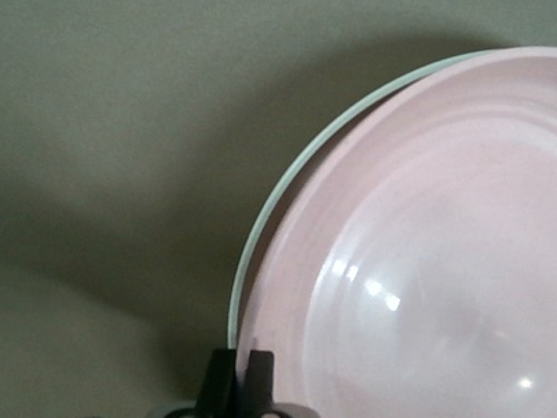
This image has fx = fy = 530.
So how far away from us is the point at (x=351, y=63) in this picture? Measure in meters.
Approximately 0.185m.
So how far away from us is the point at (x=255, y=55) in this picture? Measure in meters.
Approximately 0.179m.
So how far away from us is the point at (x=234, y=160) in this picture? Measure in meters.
Approximately 0.188m.
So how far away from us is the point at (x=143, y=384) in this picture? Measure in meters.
Approximately 0.206m.
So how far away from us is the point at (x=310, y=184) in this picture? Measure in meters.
Approximately 0.147m.
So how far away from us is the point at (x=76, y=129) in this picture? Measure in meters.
Approximately 0.176m.
